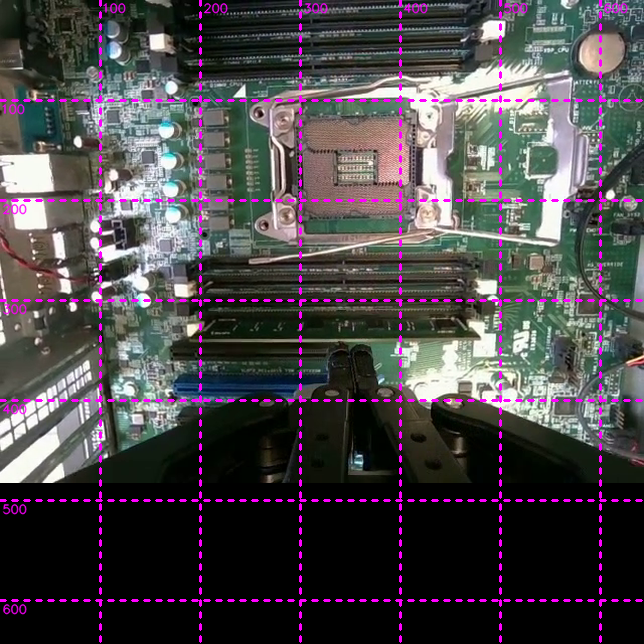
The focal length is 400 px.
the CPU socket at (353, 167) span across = 2.3 inches.
